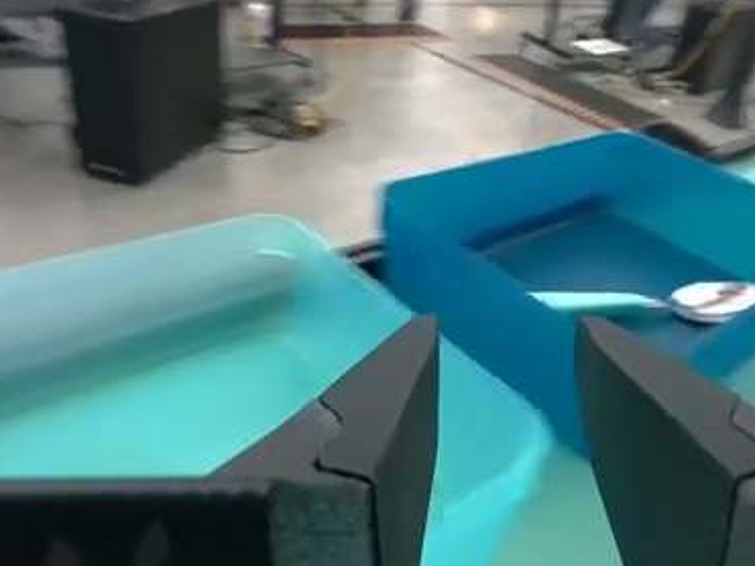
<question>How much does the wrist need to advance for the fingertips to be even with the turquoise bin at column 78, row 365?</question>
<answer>About 16.5 cm.</answer>
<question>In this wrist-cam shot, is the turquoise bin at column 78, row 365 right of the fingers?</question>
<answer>No.</answer>
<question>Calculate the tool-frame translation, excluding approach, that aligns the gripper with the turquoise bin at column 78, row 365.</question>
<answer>18.2 cm left / 10.7 cm down.</answer>
